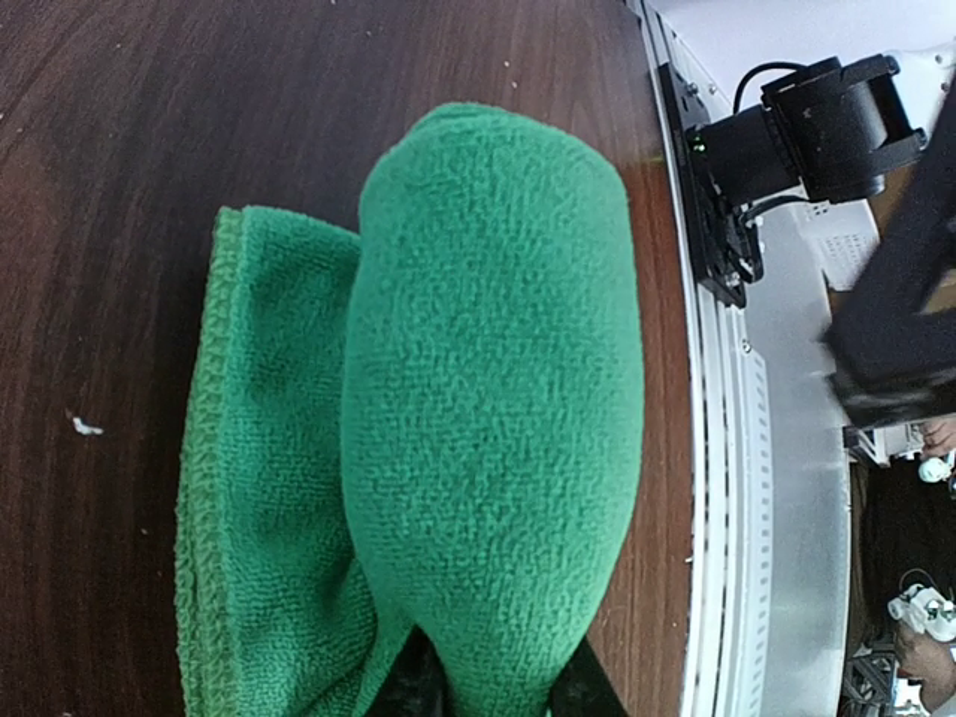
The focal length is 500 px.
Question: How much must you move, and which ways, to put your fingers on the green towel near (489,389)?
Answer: left: 0.1 centimeters, up: 5.6 centimeters, back: 0.1 centimeters

